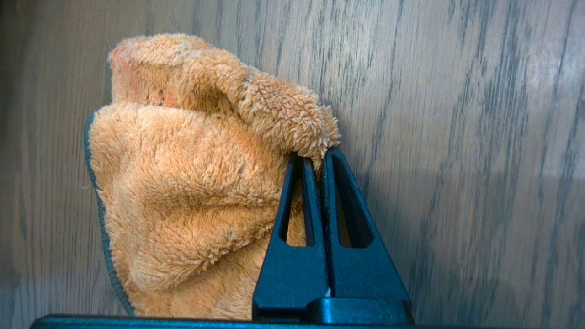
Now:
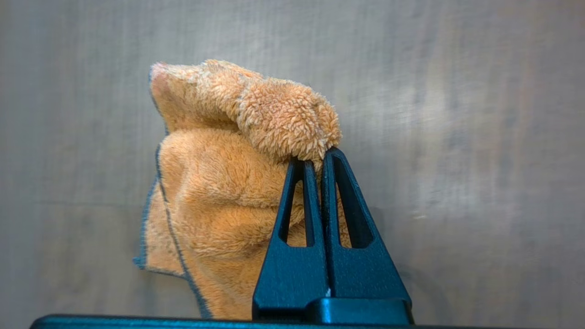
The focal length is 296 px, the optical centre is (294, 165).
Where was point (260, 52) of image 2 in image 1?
out of view
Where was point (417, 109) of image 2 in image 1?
out of view
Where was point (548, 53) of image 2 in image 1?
out of view
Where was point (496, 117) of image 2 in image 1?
out of view
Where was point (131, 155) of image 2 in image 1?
out of view
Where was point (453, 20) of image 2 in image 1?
out of view
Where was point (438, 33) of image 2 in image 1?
out of view
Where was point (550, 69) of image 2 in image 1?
out of view
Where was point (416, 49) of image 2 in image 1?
out of view
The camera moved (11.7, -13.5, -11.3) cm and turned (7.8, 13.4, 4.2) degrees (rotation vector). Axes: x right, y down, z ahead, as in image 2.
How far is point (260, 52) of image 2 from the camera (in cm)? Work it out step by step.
Same point in image 1: out of view, so can't triangulate
Depth by eye: about 19.8 cm
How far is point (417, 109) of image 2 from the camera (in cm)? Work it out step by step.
Same point in image 1: out of view, so can't triangulate
Depth by eye: about 18.9 cm
